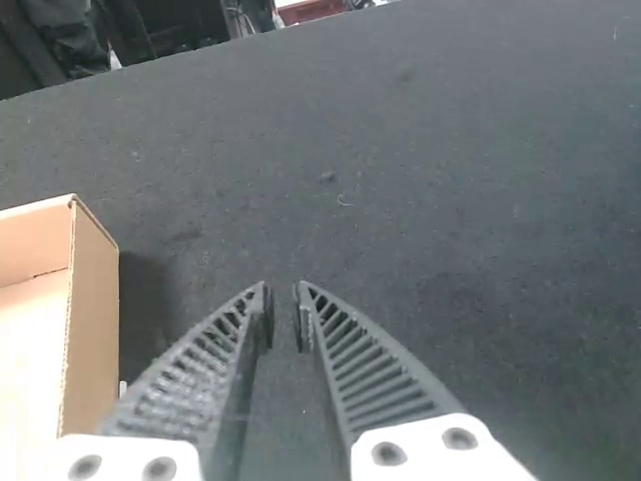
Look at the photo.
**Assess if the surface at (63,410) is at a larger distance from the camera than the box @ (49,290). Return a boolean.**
false

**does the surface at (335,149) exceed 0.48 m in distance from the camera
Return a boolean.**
false

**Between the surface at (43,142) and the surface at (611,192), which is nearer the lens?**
surface at (611,192)

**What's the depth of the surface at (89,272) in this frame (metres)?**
0.222

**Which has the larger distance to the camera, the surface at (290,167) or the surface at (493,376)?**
surface at (290,167)

